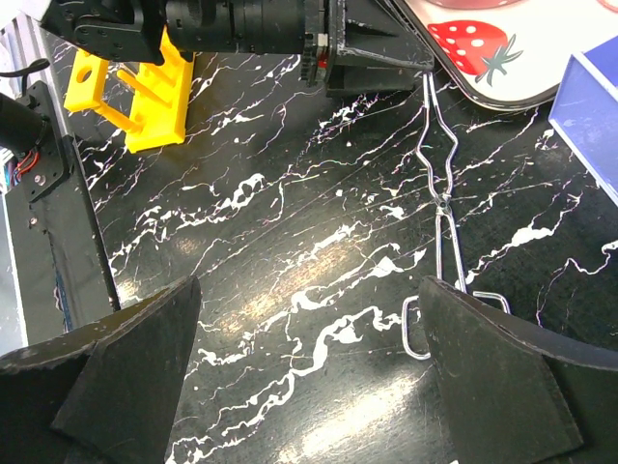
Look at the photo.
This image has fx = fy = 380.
- Can you tell me whether the strawberry-print tray near (505, 53) is more than 50 centimetres from the gripper's fingertips in a straight line? Write 1 for yes and 0 for no.
- 0
- Based on the image, should the gripper go right or left to line up with the blue bin near (584, 111)?
- Right
- Does a forward translation of 35 centimetres leave the gripper's fingertips short of the point level with the blue bin near (584, 111)? Write 1 for yes and 0 for no.
- 0
